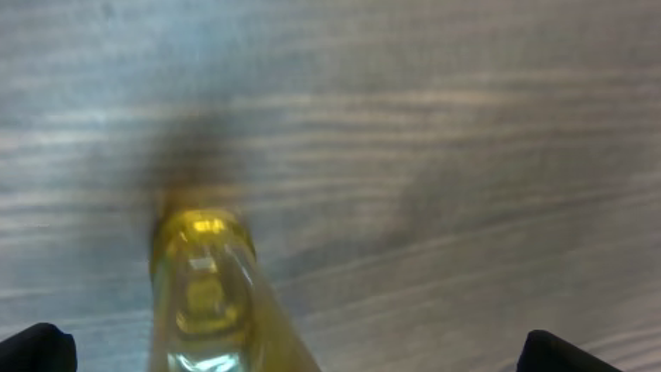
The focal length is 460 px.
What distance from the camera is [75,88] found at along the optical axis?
17.6 centimetres

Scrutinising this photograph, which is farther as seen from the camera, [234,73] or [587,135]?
[587,135]

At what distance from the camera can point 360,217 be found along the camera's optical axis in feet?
0.75

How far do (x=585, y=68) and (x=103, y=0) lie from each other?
9.45 inches

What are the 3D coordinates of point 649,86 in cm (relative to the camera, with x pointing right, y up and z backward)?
(17.8, 5.6, -27.3)

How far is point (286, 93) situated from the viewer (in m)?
0.20

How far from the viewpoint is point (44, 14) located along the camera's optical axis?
0.552 ft

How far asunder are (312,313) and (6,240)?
0.462ft

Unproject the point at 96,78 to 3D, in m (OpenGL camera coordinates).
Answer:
(-0.095, 0.044, -0.178)

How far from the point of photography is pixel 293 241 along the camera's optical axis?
0.22 m

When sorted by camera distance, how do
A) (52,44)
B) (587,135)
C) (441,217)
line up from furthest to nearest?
(587,135), (441,217), (52,44)

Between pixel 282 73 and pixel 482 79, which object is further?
pixel 482 79

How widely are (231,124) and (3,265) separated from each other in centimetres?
11.2

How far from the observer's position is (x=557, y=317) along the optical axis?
282mm

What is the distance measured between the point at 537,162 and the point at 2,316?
270 millimetres

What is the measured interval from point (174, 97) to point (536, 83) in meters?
0.18

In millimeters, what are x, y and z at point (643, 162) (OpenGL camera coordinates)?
(181, 14, -282)

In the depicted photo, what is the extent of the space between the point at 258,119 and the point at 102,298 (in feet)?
0.35

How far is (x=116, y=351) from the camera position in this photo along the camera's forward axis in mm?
199

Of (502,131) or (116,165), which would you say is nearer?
(116,165)

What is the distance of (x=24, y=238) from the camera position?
0.588 ft

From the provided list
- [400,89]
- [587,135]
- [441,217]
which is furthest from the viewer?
[587,135]

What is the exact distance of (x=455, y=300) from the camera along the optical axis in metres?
0.26
